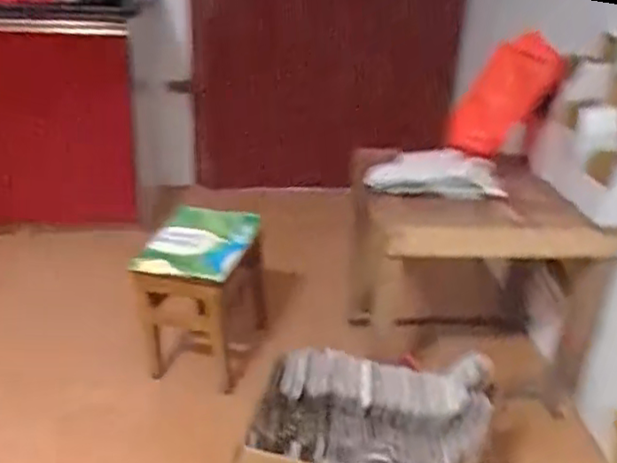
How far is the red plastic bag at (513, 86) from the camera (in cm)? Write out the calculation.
Edge pixels: (541, 33), (454, 148)
Real size ≈ 34.7 cm
Apparent size = sqrt((541 - 454)^2 + (148 - 33)^2) = 144 px
Focal length ≈ 640 px
Distance = focal length * real size / apparent size = 640 * 34.7 / 144 = 154.2 cm
